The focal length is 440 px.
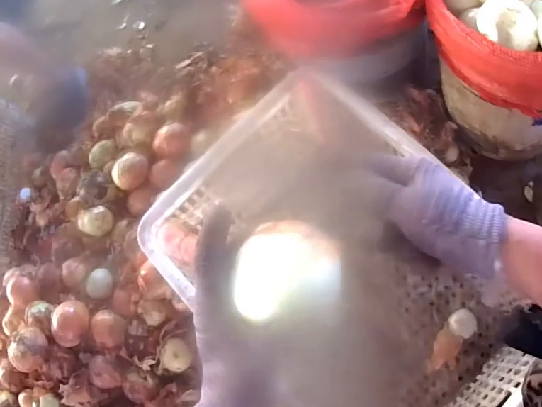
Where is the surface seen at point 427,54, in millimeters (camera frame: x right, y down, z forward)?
(280, -283, 737)

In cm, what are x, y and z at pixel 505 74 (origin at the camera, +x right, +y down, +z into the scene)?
(29.2, -17.4, 48.3)

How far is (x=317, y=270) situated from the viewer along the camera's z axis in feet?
0.962

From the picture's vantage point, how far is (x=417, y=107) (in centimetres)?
78.8

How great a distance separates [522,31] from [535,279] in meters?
0.375

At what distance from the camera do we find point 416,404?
65.4 cm

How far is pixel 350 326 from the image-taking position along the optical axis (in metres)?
0.733

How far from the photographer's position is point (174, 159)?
0.993 meters

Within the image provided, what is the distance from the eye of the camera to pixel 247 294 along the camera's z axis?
11.81 inches

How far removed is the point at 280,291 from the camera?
0.287m

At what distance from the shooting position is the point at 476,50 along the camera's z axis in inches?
19.17

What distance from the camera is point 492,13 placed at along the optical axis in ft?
1.600

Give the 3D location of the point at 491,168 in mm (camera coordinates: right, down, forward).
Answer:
(416, -76, 757)
